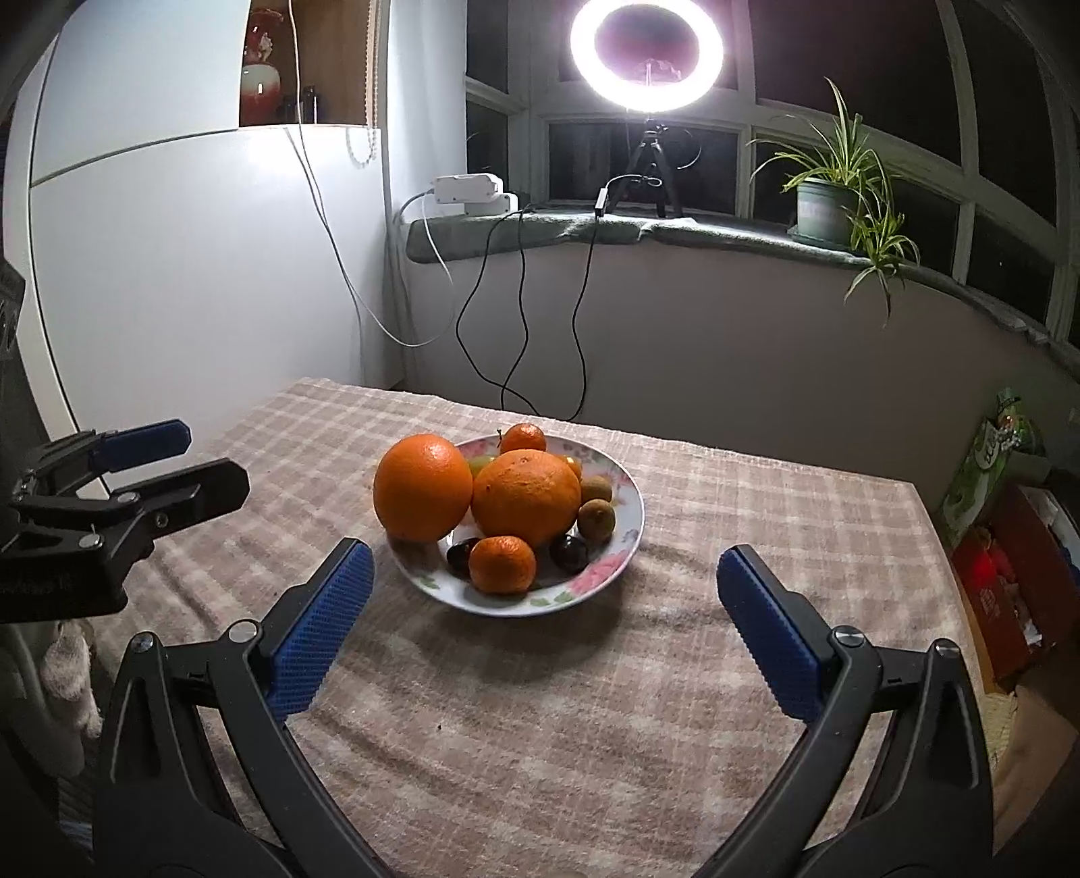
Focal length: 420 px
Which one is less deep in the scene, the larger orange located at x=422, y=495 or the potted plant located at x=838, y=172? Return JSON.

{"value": "larger orange"}

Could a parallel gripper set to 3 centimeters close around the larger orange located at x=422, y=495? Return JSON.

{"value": false}

